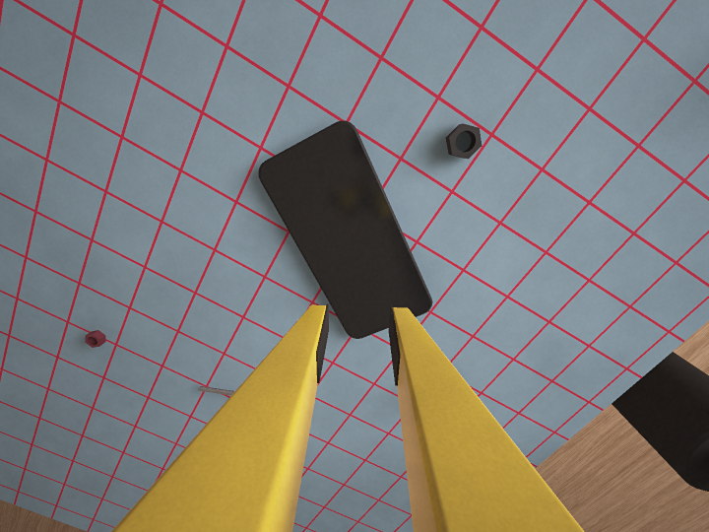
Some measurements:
The 3D distance between the phone at (346,229) and the hex key at (216,390) comes to 199 mm.
Of the hex key at (216,390) and the phone at (346,229), nearest the camera position is the phone.
Checking the nut at (474,141) against the surface at (355,384), the one with less depth is the nut at (474,141).
Comparing how far the surface at (547,114) and the surface at (111,299) are from the camera, the nearer is the surface at (547,114).
